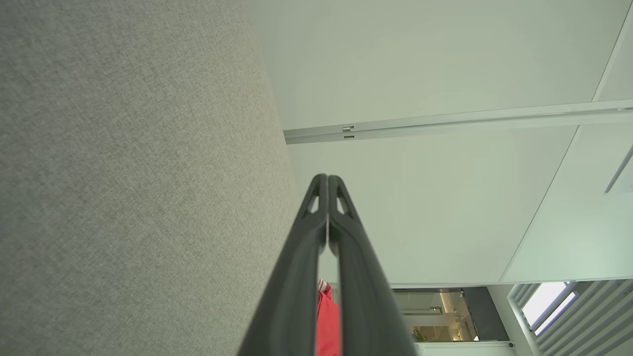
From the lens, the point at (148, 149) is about 15.8 centimeters away.
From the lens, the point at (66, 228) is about 11.4 centimeters away.
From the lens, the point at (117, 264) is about 13.9 centimeters away.
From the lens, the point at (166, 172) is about 17.2 centimeters away.
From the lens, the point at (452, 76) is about 64.5 centimeters away.
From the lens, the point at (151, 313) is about 15.9 centimeters away.
